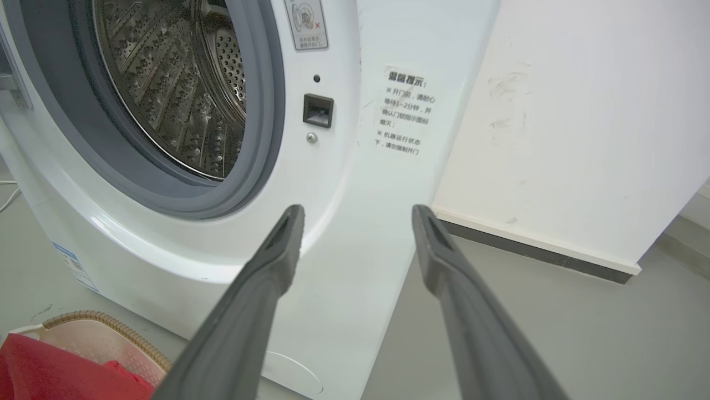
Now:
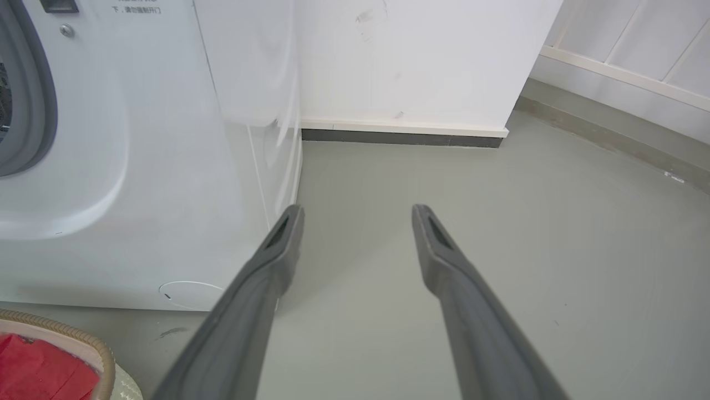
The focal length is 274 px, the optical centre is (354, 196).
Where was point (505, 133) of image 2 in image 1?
[635, 270]
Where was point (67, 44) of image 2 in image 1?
[305, 146]
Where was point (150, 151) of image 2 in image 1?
[332, 247]
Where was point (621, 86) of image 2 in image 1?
out of view
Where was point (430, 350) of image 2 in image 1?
out of view
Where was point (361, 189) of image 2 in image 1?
hidden
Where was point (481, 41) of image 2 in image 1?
[625, 169]
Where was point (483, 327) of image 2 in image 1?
on the gripper
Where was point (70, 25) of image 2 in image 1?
[316, 134]
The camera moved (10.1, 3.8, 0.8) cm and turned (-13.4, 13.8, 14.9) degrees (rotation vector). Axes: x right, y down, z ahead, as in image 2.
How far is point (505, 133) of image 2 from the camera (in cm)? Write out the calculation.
In image 1: (635, 270)
Lens distortion: too large to triangulate
Depth by eye ≈ 90.8 cm
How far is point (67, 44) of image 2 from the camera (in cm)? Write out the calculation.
In image 1: (305, 146)
Lens distortion: too large to triangulate
Depth by eye ≈ 18.2 cm
